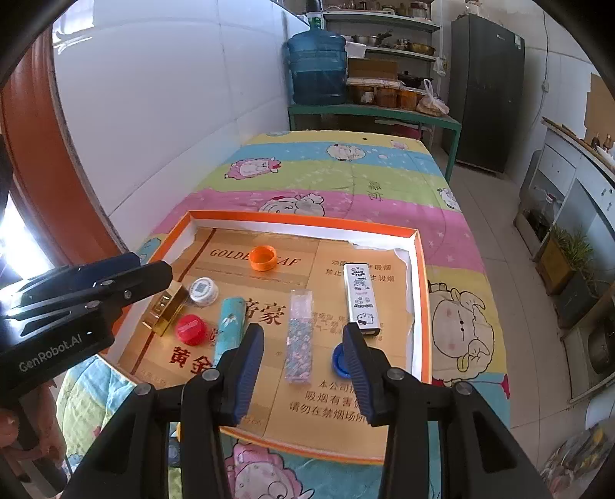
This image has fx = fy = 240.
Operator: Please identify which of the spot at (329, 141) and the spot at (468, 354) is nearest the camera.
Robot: spot at (468, 354)
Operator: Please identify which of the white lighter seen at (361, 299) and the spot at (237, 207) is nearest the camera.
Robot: white lighter seen at (361, 299)
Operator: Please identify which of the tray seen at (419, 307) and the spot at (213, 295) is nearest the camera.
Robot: tray seen at (419, 307)
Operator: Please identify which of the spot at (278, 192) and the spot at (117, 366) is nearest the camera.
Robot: spot at (117, 366)
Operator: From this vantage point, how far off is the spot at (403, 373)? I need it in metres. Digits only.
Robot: 0.076
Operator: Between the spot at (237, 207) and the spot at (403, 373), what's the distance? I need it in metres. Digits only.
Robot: 0.335
